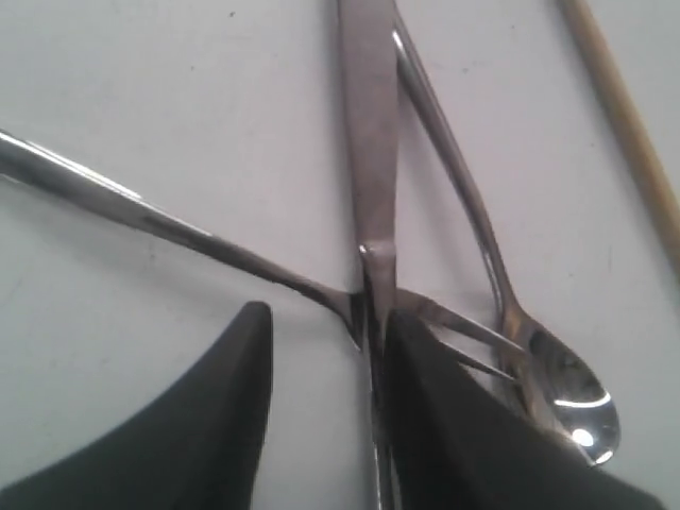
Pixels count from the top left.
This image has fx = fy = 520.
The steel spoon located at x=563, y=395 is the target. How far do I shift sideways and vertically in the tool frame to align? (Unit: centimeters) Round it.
7 to the right and 3 down
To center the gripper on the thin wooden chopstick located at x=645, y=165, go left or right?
right
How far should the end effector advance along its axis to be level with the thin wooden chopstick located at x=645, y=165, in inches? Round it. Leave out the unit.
3
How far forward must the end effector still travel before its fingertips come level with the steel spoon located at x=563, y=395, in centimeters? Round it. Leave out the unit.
3
